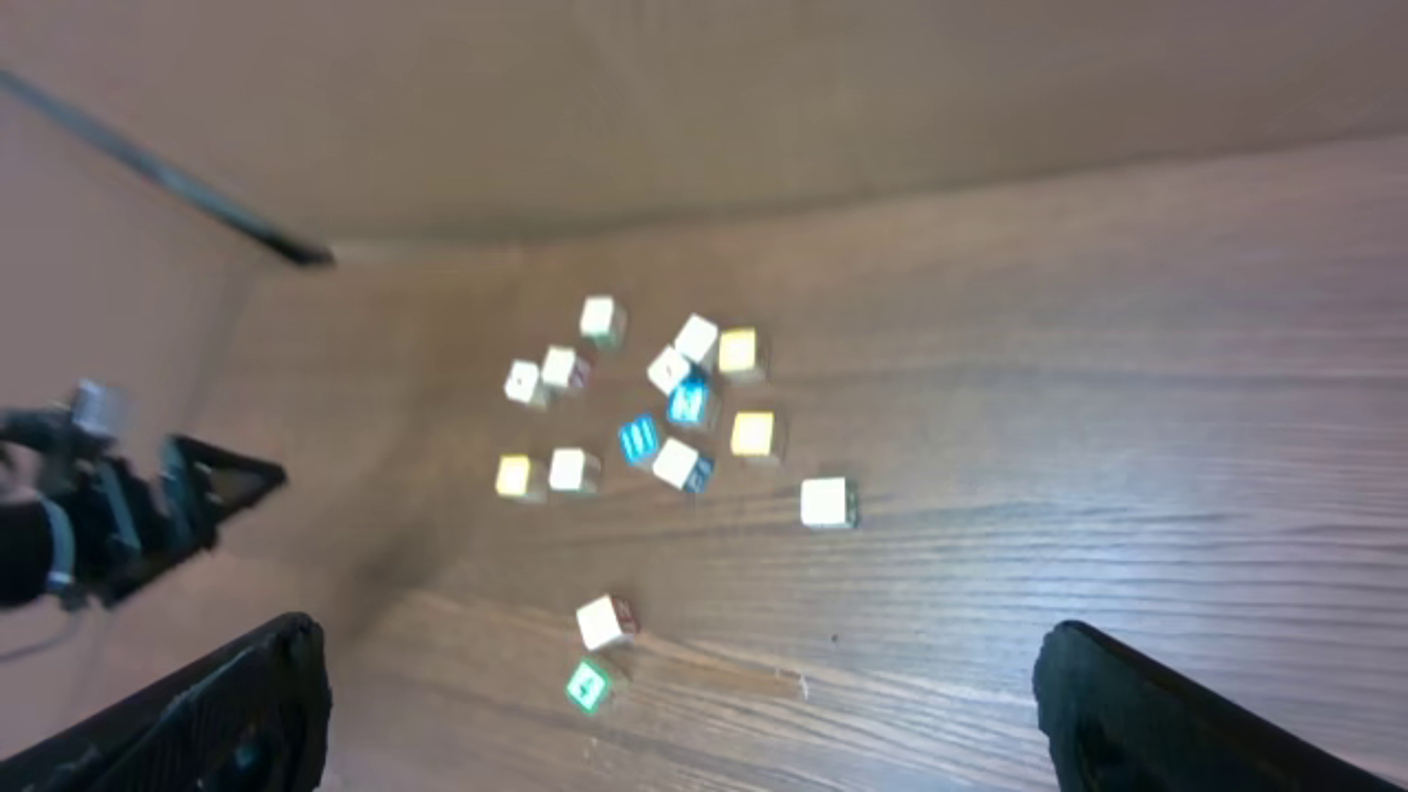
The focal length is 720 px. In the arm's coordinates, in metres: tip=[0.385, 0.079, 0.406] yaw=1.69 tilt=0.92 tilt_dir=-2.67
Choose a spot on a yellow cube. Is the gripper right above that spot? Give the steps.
Yellow cube: at (755, 425)
Going straight down, the gripper lands at: (972, 696)
Gap right in the picture ~ -0.126 m
Gap up in the picture ~ 0.188 m
Picture right, in the arm's axes = (cos(yaw), sin(yaw)) = (cos(1.69), sin(1.69)) = (-0.119, 0.993)
Picture up, in the arm's axes = (-sin(yaw), cos(yaw)) = (-0.993, -0.119)
Move = gap right * picture right + gap up * picture up = -0.126 * (-0.119, 0.993) + 0.188 * (-0.993, -0.119) = (-0.172, -0.147) m
New position = tip + move = (0.385, 0.079) + (-0.172, -0.147) = (0.213, -0.068) m
Length of the move = sqrt((-0.172)**2 + (-0.147)**2) = 0.226 m
Lined up (within 0.02 m)? 0.226 >= 0.02, so no
